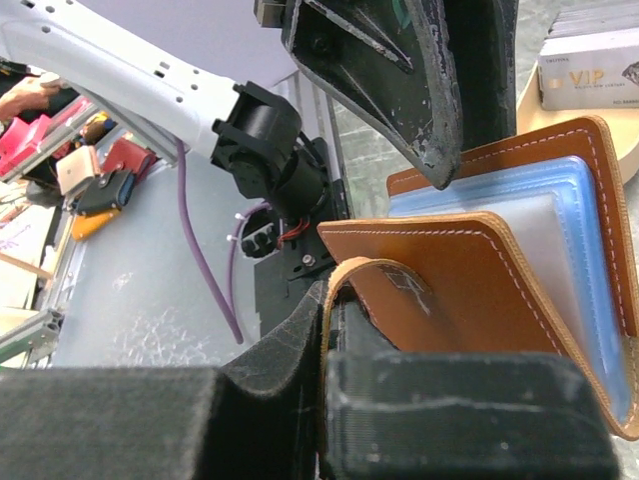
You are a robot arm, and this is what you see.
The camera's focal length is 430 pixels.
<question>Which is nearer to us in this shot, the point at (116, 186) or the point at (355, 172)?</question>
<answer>point at (355, 172)</answer>
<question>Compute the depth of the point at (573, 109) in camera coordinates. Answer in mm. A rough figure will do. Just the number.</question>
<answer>380</answer>
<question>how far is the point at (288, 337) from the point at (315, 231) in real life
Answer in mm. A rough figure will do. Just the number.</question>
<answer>383</answer>
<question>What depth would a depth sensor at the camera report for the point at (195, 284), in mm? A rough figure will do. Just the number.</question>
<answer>564</answer>
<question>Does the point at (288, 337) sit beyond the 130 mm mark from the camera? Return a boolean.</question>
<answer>false</answer>
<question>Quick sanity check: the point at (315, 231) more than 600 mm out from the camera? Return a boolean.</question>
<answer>false</answer>
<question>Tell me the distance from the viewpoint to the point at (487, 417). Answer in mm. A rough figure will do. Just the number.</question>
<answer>31</answer>
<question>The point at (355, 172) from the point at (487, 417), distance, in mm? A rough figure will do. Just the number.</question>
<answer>487</answer>
